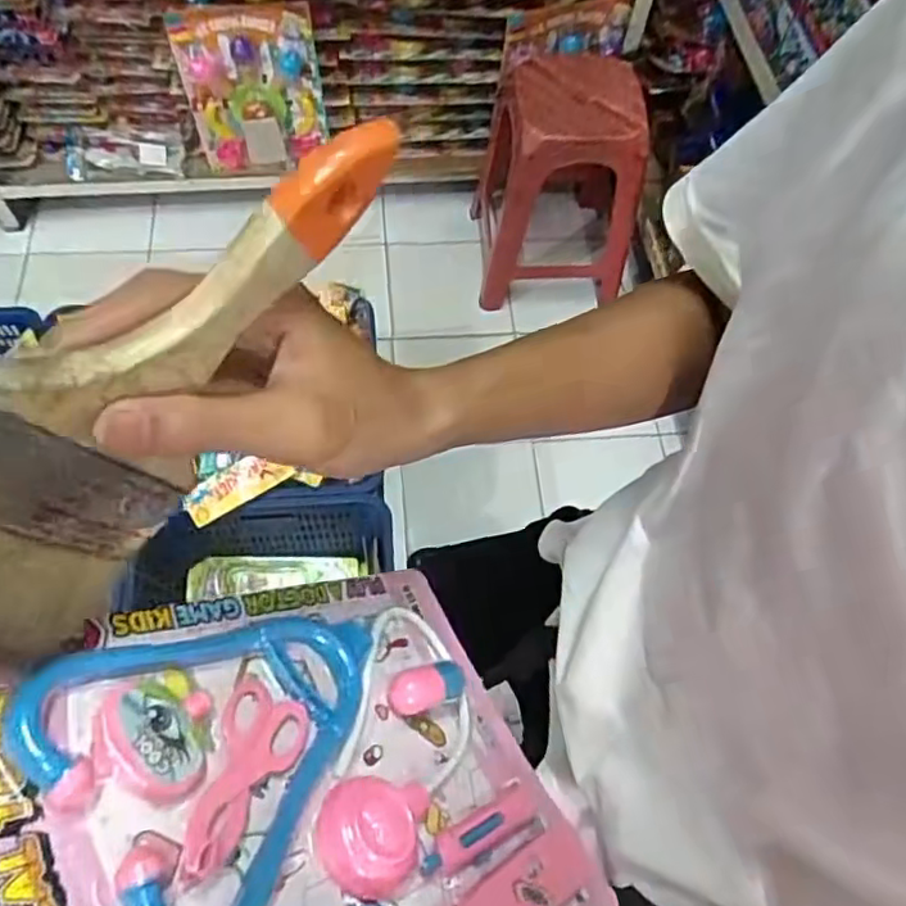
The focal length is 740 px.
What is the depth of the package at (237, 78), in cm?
164.2
